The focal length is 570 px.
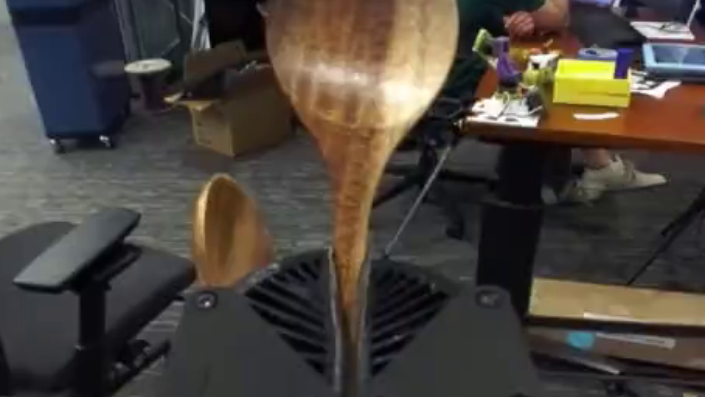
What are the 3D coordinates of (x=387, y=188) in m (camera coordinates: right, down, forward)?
(0.166, -0.048, 2.723)

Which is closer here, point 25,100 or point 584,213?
point 584,213

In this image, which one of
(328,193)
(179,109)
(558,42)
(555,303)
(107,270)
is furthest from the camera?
(179,109)

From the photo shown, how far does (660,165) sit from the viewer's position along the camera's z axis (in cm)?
284.5

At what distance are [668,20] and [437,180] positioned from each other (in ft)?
3.566

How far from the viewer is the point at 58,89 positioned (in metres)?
3.071

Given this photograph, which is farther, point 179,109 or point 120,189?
point 179,109

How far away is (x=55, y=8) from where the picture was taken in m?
2.878

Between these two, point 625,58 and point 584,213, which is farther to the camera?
point 584,213

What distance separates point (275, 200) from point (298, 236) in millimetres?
347

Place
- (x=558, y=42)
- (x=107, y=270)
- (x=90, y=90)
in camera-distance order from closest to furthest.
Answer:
(x=107, y=270)
(x=558, y=42)
(x=90, y=90)

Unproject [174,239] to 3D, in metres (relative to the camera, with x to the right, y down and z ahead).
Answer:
(-0.739, 0.171, 2.347)

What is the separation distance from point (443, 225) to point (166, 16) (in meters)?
2.930

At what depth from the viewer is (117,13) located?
140.47 inches

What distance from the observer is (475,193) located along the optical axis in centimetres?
262.0

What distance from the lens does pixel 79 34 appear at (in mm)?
2962

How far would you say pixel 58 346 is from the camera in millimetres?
1028

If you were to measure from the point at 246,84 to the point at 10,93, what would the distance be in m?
2.320

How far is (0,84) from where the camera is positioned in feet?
14.316

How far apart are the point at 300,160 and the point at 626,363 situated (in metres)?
1.901

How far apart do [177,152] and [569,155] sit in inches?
79.58

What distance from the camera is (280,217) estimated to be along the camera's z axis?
2.491 meters

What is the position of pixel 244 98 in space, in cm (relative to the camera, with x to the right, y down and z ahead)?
(-56.6, -52.5, 297.7)
